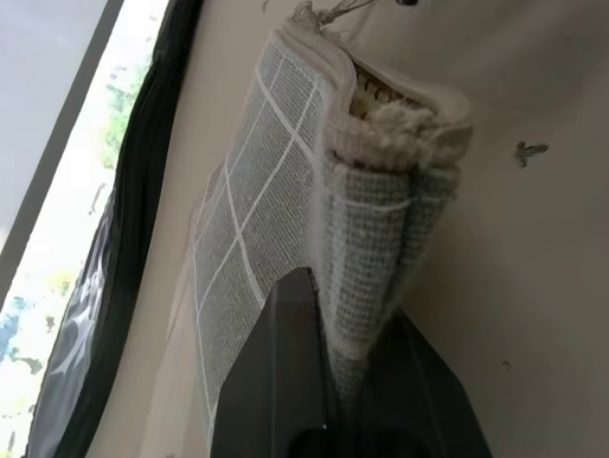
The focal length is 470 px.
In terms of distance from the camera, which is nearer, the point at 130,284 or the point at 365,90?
the point at 365,90

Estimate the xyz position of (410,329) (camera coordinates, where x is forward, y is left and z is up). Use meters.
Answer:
(0.069, -0.015, -0.015)

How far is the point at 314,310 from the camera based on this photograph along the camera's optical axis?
7.1 centimetres

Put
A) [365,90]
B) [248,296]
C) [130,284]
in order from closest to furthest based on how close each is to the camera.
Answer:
[365,90] → [248,296] → [130,284]

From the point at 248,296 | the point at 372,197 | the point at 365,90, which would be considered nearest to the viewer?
the point at 372,197

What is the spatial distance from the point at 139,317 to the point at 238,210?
0.253m

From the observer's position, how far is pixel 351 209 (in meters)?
0.060

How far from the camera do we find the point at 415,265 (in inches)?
2.43

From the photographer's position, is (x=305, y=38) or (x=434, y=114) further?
(x=305, y=38)

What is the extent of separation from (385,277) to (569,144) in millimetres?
55

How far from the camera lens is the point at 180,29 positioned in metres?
0.539

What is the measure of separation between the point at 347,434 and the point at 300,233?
55 mm

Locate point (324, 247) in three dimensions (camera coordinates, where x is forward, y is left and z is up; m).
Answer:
(0.067, -0.003, -0.003)

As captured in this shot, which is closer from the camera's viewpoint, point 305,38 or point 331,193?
point 331,193

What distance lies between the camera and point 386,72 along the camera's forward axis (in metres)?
0.089

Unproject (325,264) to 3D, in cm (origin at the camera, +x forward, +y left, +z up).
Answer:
(6.8, -0.3, -0.5)

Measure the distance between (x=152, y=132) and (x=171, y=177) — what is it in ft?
0.249

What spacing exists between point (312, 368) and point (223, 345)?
0.070 metres

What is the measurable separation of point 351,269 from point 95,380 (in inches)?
13.94

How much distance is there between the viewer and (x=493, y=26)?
0.120 meters

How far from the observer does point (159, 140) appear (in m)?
0.478

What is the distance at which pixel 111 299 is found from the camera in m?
0.379

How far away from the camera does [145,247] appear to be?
412 mm
